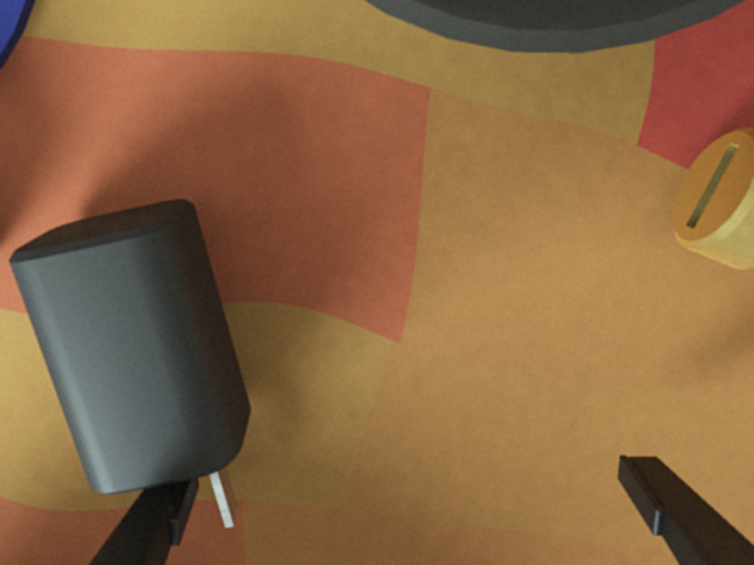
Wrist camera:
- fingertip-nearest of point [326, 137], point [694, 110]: point [326, 137]
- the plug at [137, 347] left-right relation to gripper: left
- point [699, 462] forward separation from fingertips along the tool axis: 0.6 inches
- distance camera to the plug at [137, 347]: 4.4 inches
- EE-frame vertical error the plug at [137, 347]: up 1.2 inches
